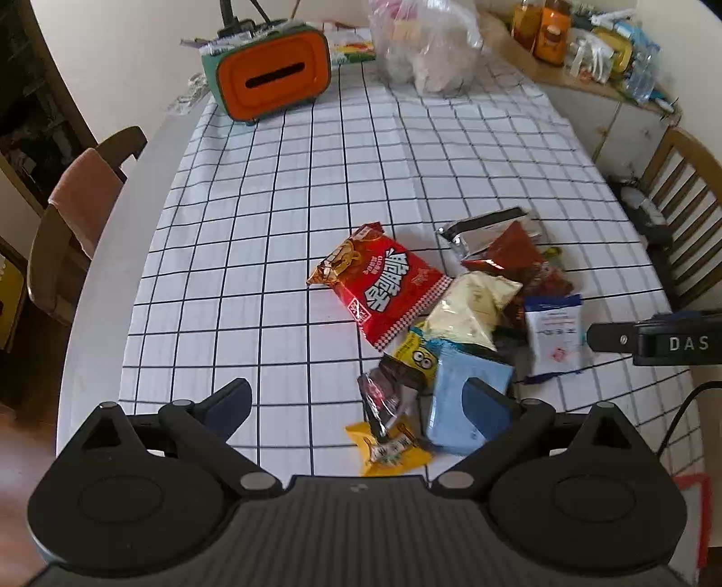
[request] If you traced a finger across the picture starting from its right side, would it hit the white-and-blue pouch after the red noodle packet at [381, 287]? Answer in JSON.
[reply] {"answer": "no"}
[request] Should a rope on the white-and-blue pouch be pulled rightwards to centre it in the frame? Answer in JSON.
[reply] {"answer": "no"}
